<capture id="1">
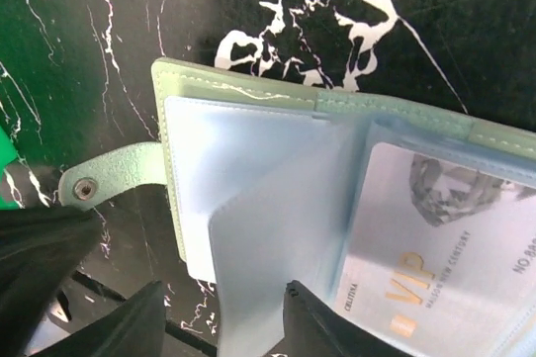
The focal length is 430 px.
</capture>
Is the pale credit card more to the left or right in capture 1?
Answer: right
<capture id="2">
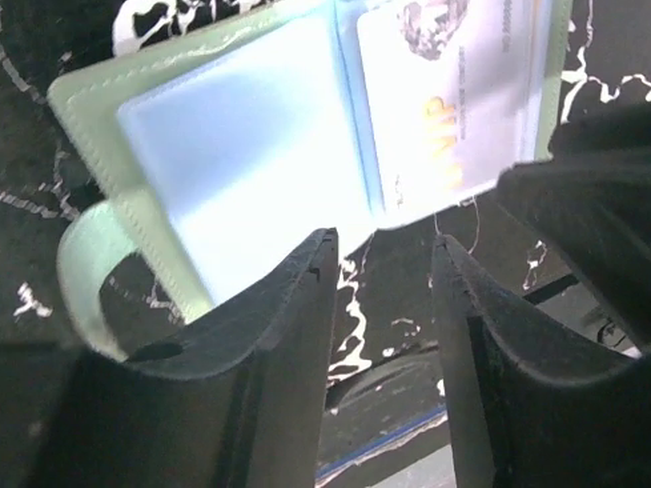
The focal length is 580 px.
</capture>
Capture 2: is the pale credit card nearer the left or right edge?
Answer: right
